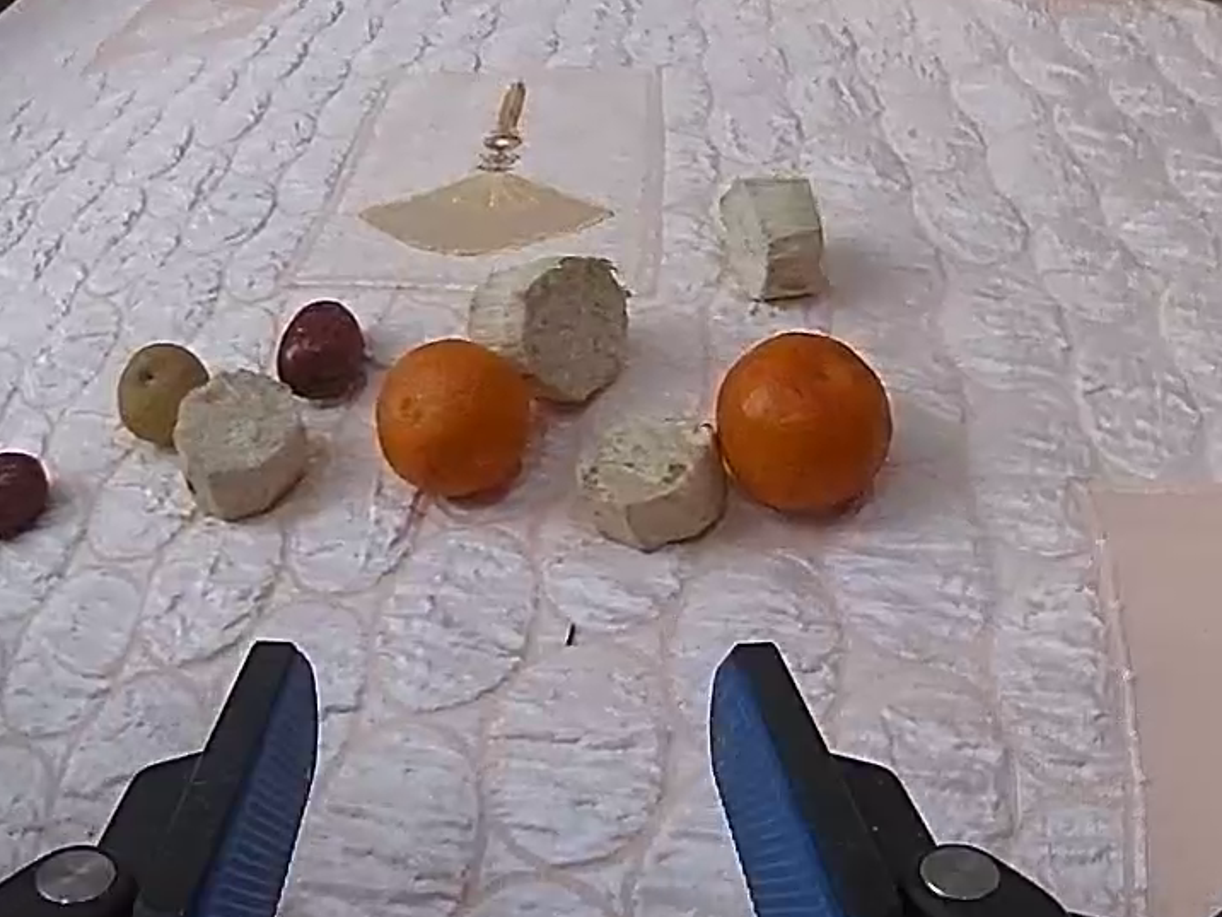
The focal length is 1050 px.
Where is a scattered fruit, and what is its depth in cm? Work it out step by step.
Position in the image: (558, 315)
Edge pixels: (470, 329), (627, 329)
Span in the image = 627 - 470 = 157 px
Real span ≈ 3.5 cm
Distance from the camera = focal length * real span / span in the image = 1050 * 3.5 / 157 = 23.4 cm
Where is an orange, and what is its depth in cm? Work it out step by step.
Position in the image: (806, 422)
Edge pixels: (803, 332), (803, 513)
Span in the image = 513 - 332 = 181 px
Real span ≈ 3.4 cm
Distance from the camera = focal length * real span / span in the image = 1050 * 3.4 / 181 = 19.7 cm
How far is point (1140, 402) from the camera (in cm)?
19.9
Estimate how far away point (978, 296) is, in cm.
23.4
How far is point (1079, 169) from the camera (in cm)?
26.3
